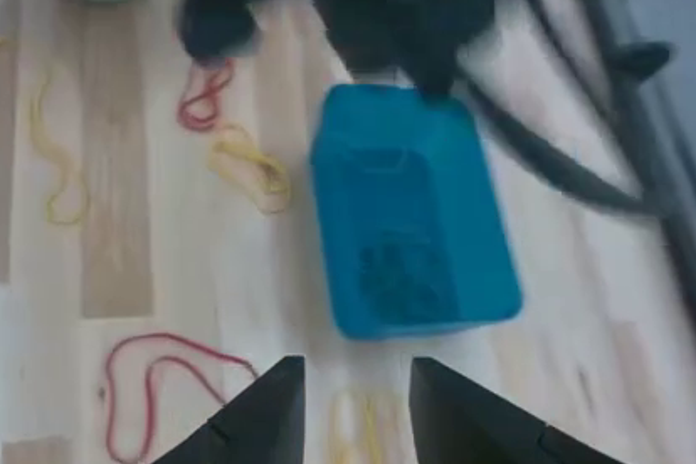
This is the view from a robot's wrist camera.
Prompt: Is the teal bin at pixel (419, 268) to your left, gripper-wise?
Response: no

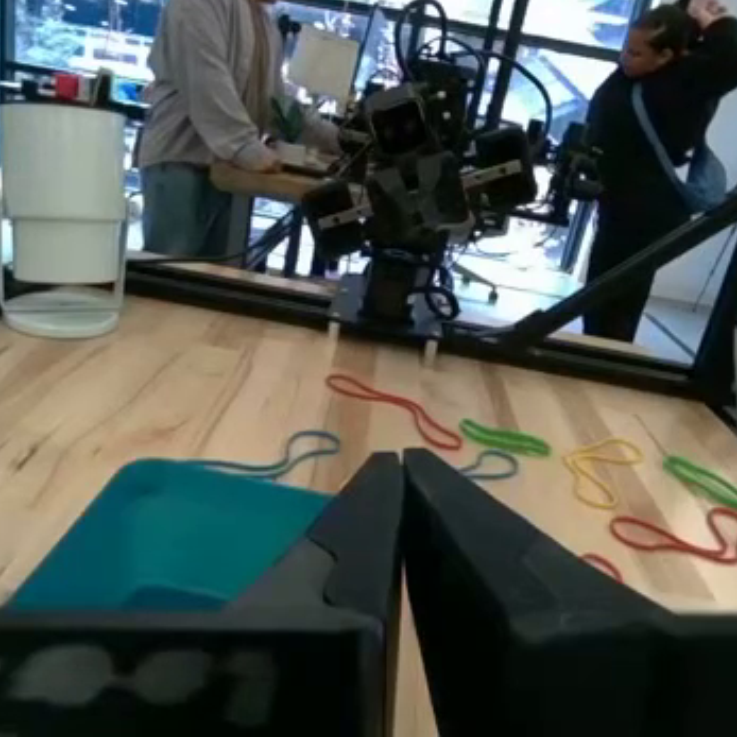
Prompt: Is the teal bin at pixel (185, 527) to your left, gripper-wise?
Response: yes

